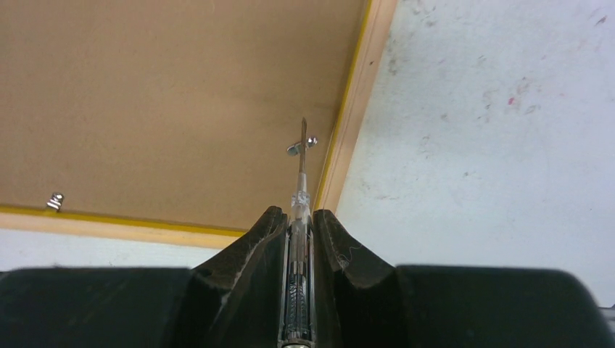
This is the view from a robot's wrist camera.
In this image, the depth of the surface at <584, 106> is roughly 248mm.
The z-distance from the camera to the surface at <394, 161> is 257mm.
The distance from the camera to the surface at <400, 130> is 244mm.
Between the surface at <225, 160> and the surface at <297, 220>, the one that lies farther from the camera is the surface at <225, 160>.
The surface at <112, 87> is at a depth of 202mm.
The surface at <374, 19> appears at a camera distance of 194mm.
